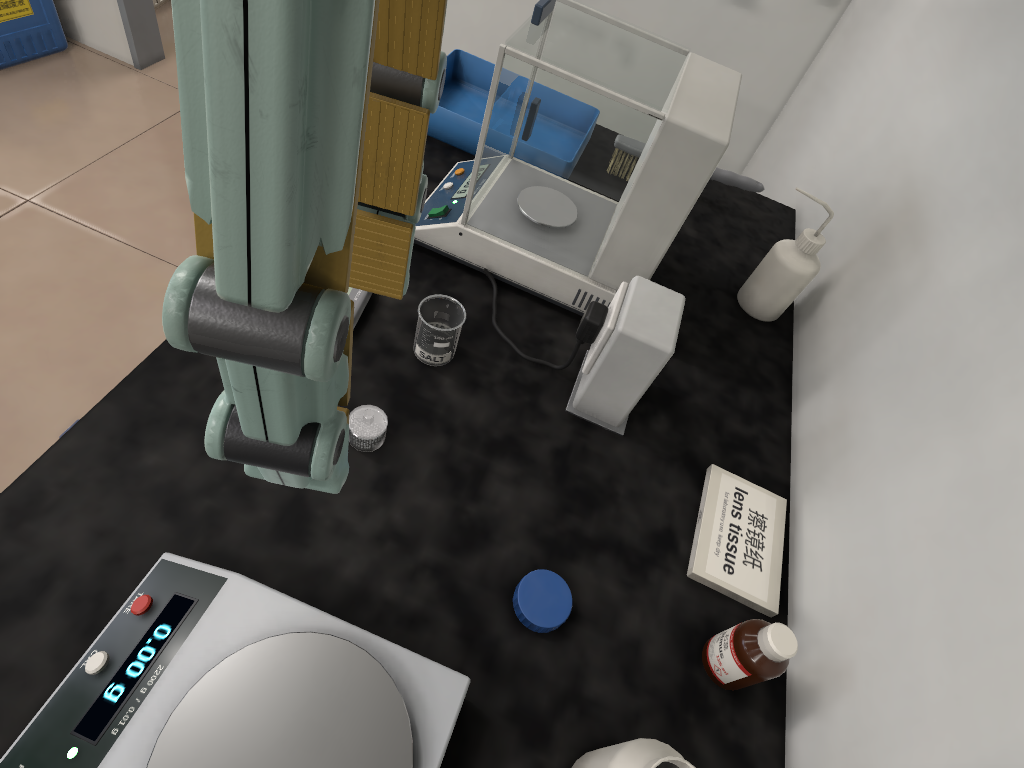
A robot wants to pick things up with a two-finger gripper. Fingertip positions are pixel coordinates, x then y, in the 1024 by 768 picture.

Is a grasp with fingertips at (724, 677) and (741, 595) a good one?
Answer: No

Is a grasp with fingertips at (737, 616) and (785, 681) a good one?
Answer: Yes

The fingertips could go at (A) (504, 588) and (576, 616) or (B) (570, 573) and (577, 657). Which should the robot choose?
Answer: A

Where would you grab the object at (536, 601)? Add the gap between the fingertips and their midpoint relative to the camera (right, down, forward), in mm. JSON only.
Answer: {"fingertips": [[513, 572], [568, 633]], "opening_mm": 76, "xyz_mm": [28, 213, 562]}

